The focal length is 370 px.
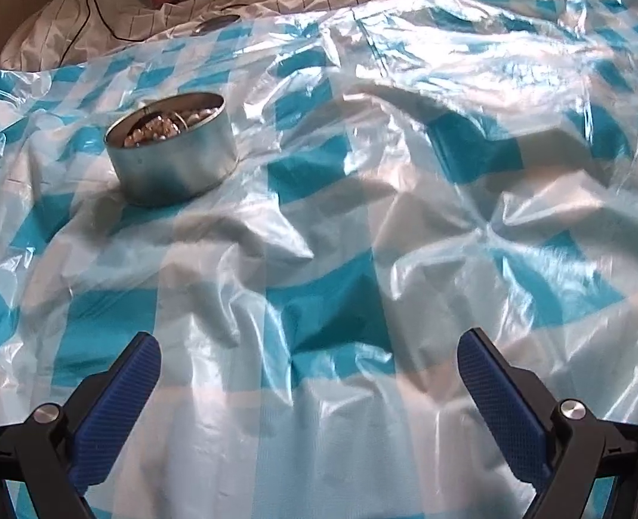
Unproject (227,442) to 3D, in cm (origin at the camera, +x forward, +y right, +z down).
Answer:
(11.6, -3.2, 6.5)

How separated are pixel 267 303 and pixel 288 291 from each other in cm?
1.1

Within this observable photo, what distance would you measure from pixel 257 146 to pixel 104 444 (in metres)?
0.246

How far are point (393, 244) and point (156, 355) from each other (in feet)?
0.360

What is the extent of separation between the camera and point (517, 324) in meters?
0.126

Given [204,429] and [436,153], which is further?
[436,153]

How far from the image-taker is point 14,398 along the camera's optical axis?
0.433 ft

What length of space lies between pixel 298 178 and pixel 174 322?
0.357 ft

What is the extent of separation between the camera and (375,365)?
0.130 metres

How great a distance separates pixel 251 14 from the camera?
599 millimetres

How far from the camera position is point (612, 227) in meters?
0.148

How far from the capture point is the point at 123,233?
0.203m

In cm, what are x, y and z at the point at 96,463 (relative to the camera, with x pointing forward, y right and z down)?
(6.4, -5.1, 4.9)

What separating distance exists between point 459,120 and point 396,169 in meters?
0.065

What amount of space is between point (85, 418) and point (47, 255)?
20.3 cm

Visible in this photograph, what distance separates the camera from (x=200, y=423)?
0.123 meters

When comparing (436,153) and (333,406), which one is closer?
(333,406)

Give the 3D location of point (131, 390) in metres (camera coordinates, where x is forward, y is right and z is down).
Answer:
(0.089, -0.052, 0.038)

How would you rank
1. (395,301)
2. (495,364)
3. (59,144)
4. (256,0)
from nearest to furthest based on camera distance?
(495,364)
(395,301)
(59,144)
(256,0)

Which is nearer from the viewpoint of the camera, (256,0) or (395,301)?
(395,301)

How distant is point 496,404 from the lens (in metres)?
0.085

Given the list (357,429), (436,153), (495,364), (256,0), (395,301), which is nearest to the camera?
(495,364)

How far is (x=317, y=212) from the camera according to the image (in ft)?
0.645
